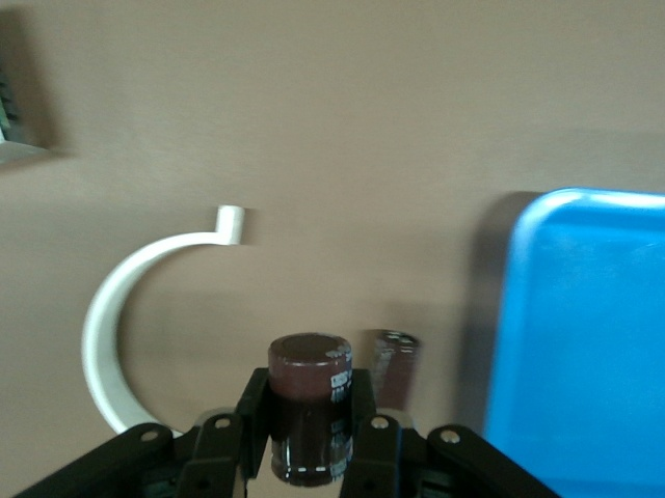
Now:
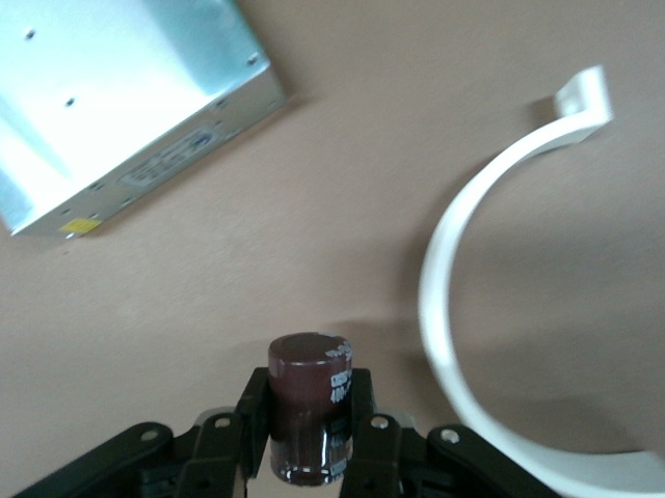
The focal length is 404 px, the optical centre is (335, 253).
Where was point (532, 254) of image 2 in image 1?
[188, 305]
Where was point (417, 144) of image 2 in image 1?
[131, 210]
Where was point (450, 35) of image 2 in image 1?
[174, 142]
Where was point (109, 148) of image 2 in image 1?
out of view
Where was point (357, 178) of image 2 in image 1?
[85, 220]
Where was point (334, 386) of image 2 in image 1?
moved
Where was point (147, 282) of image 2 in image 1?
out of view
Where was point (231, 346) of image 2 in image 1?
out of view
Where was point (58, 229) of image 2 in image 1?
out of view
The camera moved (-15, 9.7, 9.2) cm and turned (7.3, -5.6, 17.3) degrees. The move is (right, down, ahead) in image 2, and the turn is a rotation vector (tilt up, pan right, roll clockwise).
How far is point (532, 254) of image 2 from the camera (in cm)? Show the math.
Same point in image 1: (188, 305)
Lens distortion: small
Corrected for the turn = (188, 305) rotated by (-7.3, 5.6, -17.3) degrees = (257, 392)
Parallax in x = 257 - 532 = -275 px
Pixels from centre = 257 - 335 = -78 px
Depth = (focal length * move right - pixels from centre * move ahead) / parallax = (404 * (-15) - (-78) * 9.2) / (-275) = (-6060 - (-717.6)) / (-275) = -5342.4 / (-275) = 19.4 cm
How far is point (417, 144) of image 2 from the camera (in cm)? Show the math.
Same point in image 1: (131, 210)
Lens distortion: small
Corrected for the turn = (131, 210) rotated by (-7.3, 5.6, -17.3) degrees = (181, 316)
Parallax in x = 181 - 417 = -236 px
Pixels from centre = 181 - 335 = -154 px
Depth = (focal length * move right - pixels from centre * move ahead) / parallax = (404 * (-15) - (-154) * 9.2) / (-236) = (-6060 - (-1416.8)) / (-236) = -4643.2 / (-236) = 19.7 cm
